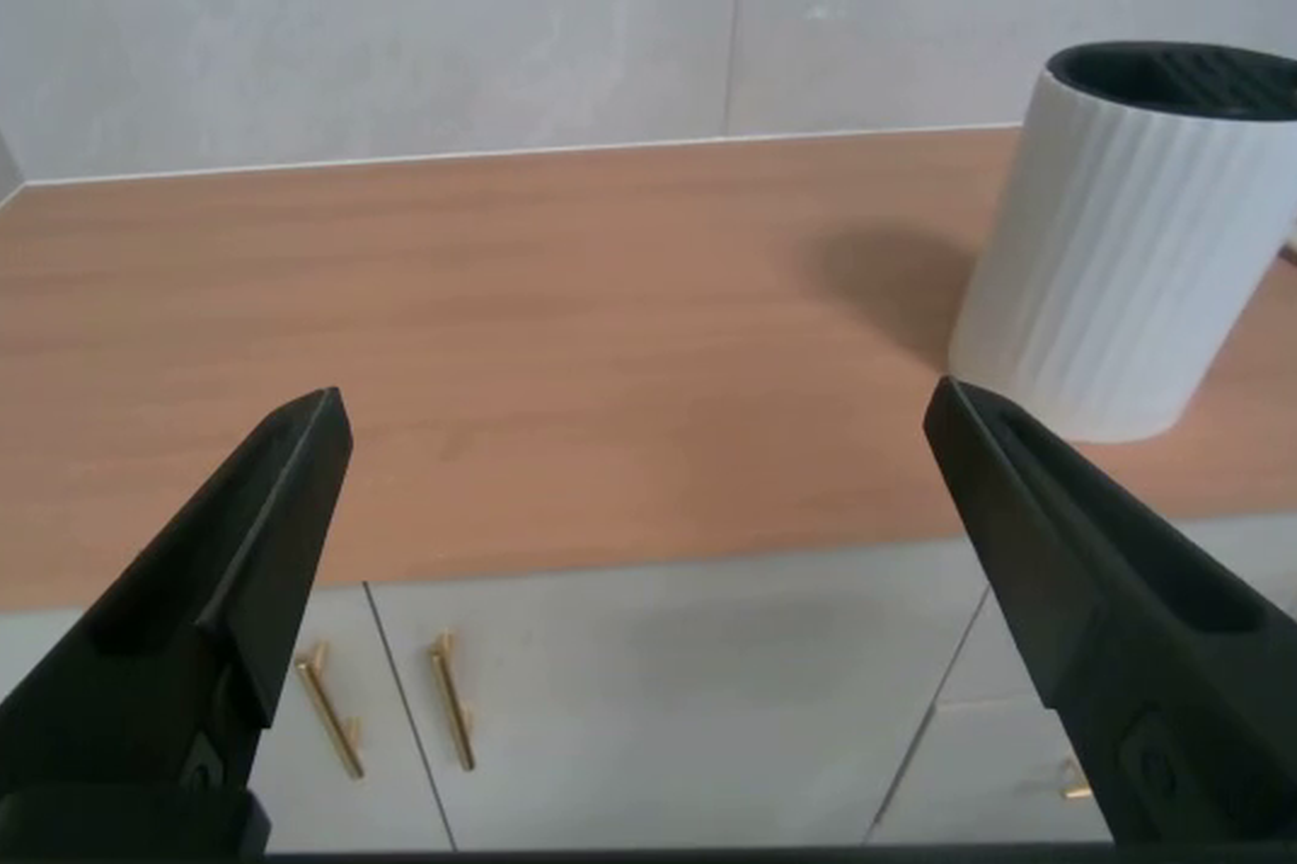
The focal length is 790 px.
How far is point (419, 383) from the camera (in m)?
0.541
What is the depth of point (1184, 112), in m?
0.362
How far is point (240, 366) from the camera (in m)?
0.562
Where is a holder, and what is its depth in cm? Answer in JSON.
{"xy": [1131, 243], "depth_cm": 39.7}
